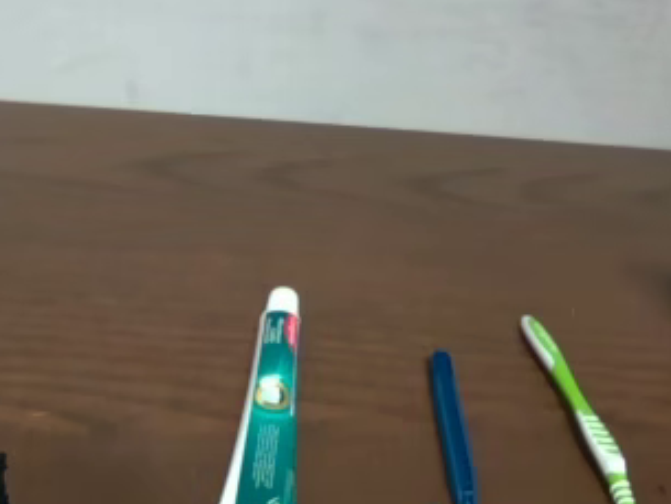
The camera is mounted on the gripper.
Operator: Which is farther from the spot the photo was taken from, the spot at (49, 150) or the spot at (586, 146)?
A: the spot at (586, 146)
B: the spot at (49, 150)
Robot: A
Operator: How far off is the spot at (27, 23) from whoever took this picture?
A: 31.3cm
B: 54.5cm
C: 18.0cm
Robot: B
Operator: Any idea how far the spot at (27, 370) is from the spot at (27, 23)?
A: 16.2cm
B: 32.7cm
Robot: B
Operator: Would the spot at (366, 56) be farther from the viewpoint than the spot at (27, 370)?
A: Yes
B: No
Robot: A
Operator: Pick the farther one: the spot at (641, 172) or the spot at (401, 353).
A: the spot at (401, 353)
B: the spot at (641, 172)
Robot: B
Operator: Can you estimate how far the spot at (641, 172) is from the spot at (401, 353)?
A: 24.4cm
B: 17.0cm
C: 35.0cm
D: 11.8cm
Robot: C
